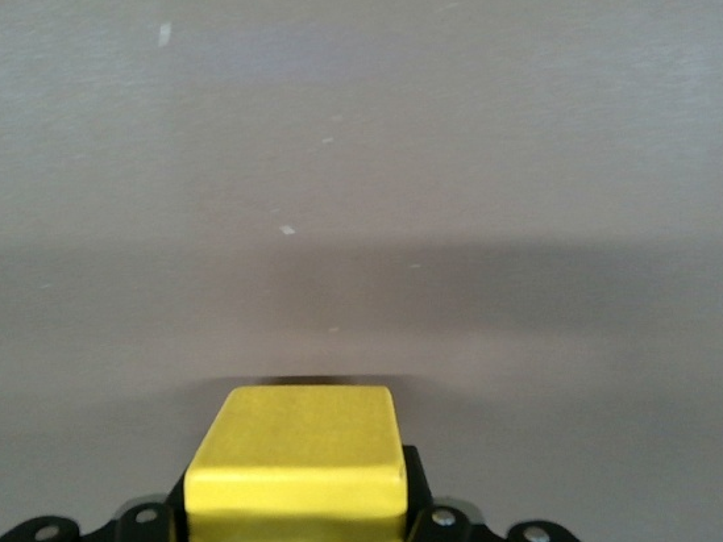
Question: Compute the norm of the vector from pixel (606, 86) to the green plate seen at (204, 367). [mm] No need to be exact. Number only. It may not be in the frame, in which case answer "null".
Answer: null

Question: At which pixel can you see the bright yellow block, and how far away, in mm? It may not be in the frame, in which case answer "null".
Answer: (293, 465), 115 mm

